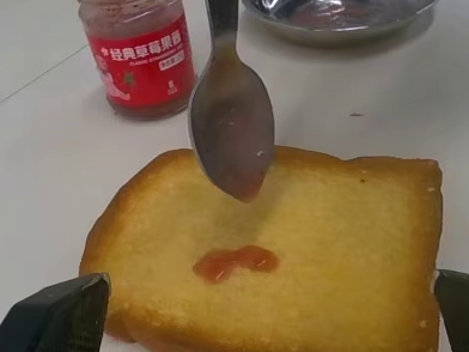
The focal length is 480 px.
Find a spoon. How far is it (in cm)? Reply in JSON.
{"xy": [230, 123], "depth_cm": 14.9}
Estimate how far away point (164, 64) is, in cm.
26.7
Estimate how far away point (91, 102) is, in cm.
32.0
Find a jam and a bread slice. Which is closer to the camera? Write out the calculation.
Jam: pixel (139, 36), depth ≈ 25.2 cm
Bread slice: pixel (293, 280), depth ≈ 16.6 cm
Comparison: 16.6 < 25.2
Closer to the camera: bread slice
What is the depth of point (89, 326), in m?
0.09
